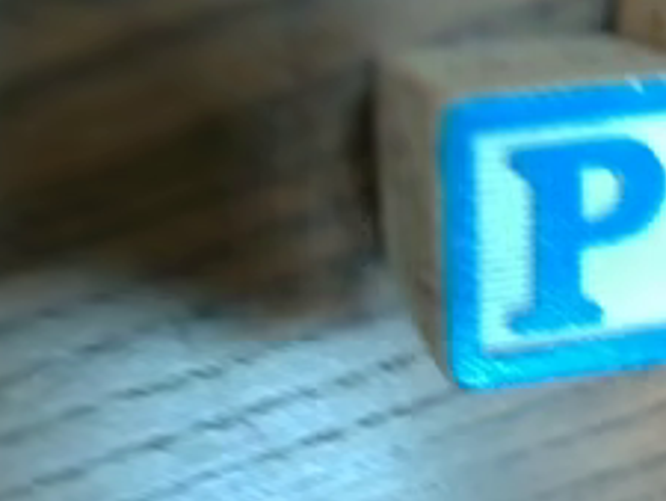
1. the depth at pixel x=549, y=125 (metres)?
0.087 m
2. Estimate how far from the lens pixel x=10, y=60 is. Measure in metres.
0.109 m
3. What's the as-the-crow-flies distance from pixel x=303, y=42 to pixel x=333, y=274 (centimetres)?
2.9 cm
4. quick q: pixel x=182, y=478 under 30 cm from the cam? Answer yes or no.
yes
